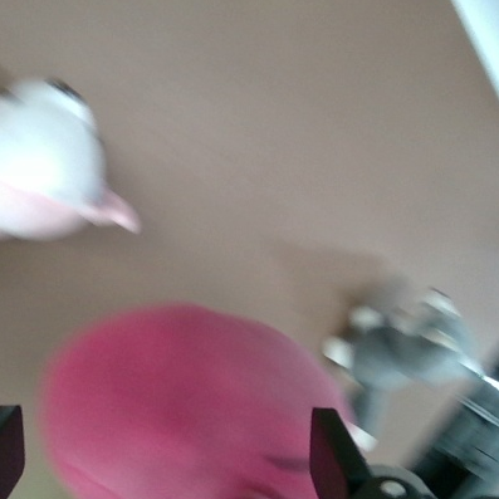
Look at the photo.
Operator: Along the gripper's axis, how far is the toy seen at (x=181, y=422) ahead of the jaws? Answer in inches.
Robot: 1.1
